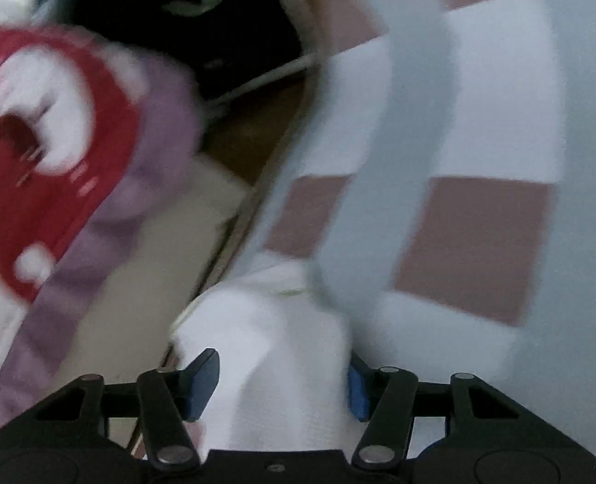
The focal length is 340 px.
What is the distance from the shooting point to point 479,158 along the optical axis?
0.16m

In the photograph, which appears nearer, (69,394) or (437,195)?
(69,394)

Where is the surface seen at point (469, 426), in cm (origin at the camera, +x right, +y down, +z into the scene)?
(3.8, 3.8, 6.0)

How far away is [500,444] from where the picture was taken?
0.171 feet

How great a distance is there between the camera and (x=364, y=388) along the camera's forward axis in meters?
0.10

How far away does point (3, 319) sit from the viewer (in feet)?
0.60

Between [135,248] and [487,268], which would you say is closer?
[487,268]

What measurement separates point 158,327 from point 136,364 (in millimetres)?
39

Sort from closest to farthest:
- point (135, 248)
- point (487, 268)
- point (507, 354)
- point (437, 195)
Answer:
point (507, 354)
point (487, 268)
point (437, 195)
point (135, 248)

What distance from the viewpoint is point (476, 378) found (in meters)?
0.08

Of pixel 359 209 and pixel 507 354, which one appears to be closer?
pixel 507 354

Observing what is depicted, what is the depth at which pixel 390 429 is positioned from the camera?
0.207ft

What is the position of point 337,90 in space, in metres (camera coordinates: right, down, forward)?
(0.033, -0.121, 0.257)

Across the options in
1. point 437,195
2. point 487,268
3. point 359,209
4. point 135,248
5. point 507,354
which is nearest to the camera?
point 507,354

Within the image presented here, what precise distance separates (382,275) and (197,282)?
173 mm

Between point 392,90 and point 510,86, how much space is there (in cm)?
8.2

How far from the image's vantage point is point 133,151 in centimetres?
21.2

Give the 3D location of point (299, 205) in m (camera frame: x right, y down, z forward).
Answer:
(0.001, -0.026, 0.244)

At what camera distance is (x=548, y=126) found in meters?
0.13

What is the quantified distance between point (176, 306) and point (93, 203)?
11.5 centimetres

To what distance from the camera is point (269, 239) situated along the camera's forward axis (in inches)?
9.97

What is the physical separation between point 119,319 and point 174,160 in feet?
0.44

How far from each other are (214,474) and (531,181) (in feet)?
0.54
